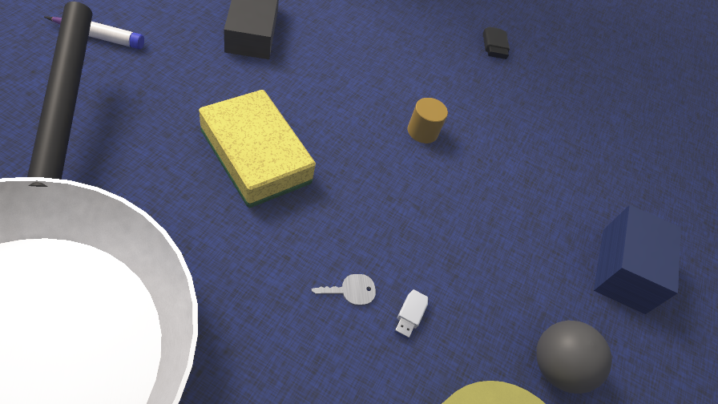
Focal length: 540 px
1. So how far away from us is the plug near <496, 42> in this picture?
25.3 in or so.
2. The sponge near <256, 147> is how far from the plug near <496, 42>?
13.4 in
3. Please report the distance between the lens and the key near <352, 289>.
It's roughly 16.9 in from the lens.
4. i need the depth for the sponge near <256, 147>
About 18.1 in from the camera.
5. Give the depth of pixel <153, 352> relative to the camera.
Maybe 14.7 in.
6. Please report the distance between the lens and pixel <133, 389>.
Approximately 14.1 in.
7. Which of pixel <219, 352> and pixel <421, 195> is at the front, depth-wise?
It looks like pixel <219, 352> is nearer.
8. Farther one, pixel <251, 127> or pixel <530, 18>?
Pixel <530, 18> is the farther one.
